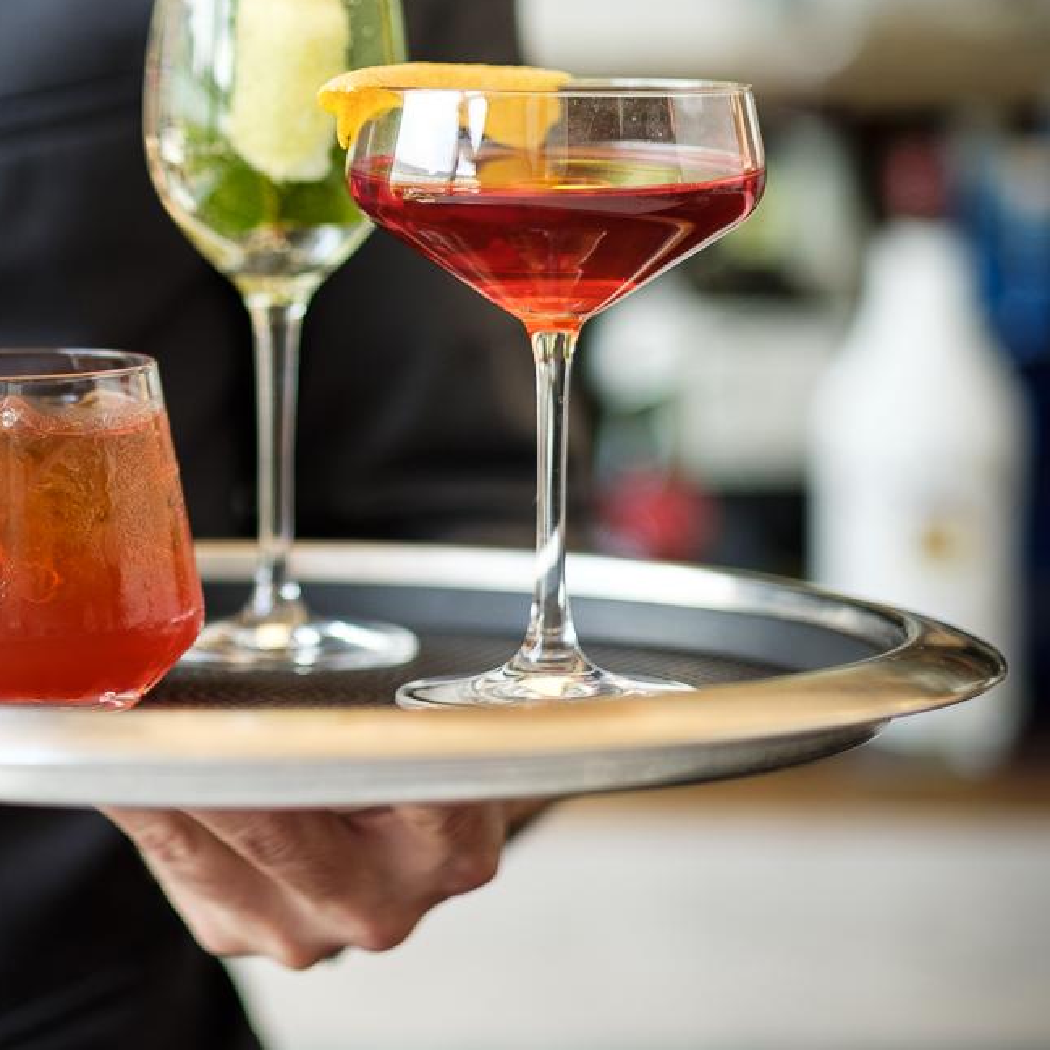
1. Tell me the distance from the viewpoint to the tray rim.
82.0 centimeters, roughly.
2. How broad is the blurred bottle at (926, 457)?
Around 11.1 centimeters across.
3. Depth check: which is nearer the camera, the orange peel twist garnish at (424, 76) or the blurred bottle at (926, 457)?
The orange peel twist garnish.
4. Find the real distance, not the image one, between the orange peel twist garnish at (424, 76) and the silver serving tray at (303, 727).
About 20.3 centimeters, straight-line.
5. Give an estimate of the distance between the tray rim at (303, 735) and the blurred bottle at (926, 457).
They're about 114.8 centimeters apart.
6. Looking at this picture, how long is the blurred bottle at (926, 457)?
My estimate is 31.9 centimeters.
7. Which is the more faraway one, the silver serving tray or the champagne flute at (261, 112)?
The champagne flute is the farther one.
